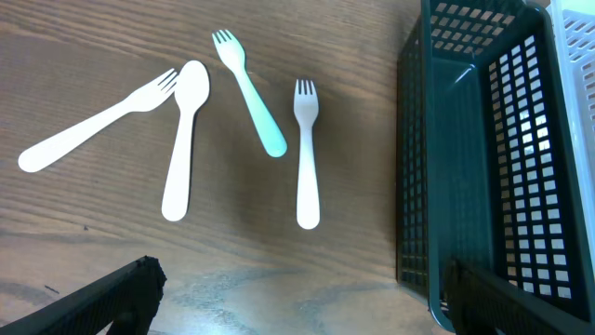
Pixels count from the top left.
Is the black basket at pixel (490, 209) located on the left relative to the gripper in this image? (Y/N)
N

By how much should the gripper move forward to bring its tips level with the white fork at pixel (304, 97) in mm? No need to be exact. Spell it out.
two hundred fifty-two millimetres

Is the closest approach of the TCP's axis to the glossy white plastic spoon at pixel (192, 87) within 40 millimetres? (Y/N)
N

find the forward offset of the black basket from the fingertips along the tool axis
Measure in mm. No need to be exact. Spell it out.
one hundred ninety-three millimetres

